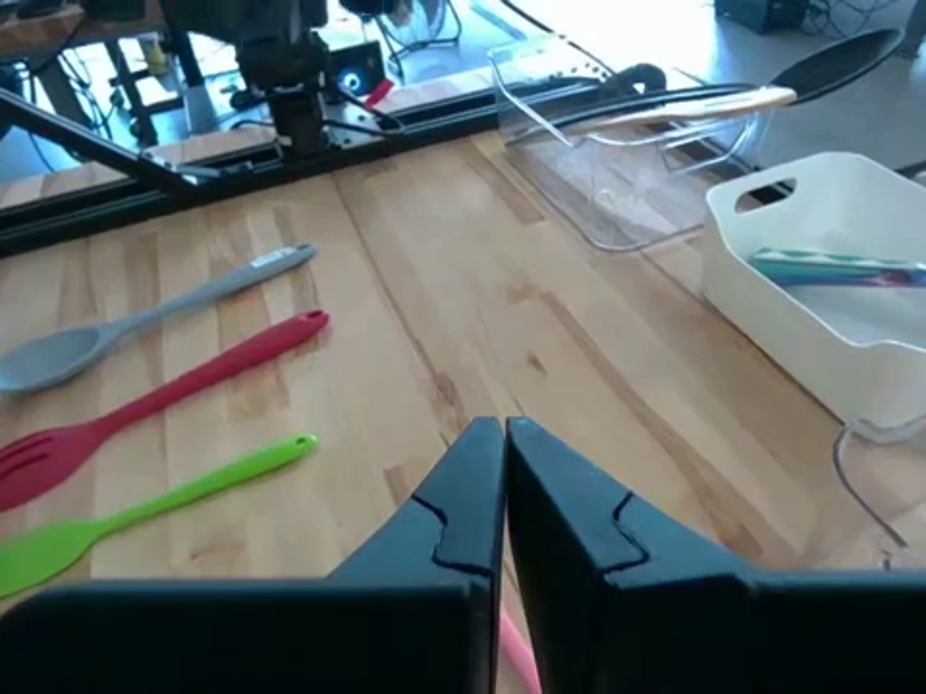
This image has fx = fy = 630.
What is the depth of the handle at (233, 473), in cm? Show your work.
True span ≈ 14.0 cm
Opposite edges: (101, 531), (317, 438)
Apparent span = √((317 − 101)² + (531 − 438)²) = 235 px
Distance from the camera = focal length × true span / apparent span = 630 × 14.0 / 235 = 37.5 cm
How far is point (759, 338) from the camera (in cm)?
43.7
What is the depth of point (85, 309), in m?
0.55
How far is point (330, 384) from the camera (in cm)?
45.6
